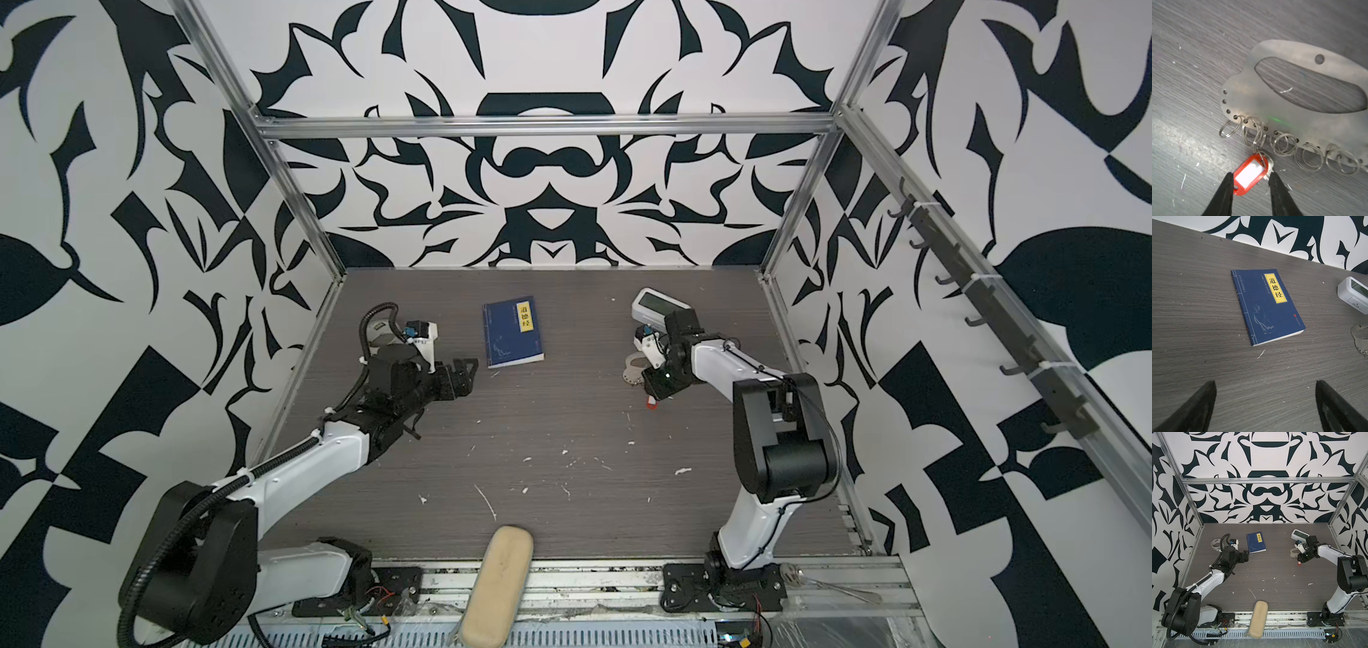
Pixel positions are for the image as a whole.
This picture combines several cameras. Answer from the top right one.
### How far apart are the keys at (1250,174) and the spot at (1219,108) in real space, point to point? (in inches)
2.6

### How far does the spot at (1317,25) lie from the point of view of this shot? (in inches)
4.3

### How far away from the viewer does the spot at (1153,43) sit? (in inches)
4.3

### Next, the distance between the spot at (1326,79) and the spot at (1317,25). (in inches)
1.8

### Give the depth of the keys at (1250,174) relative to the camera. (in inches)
4.5

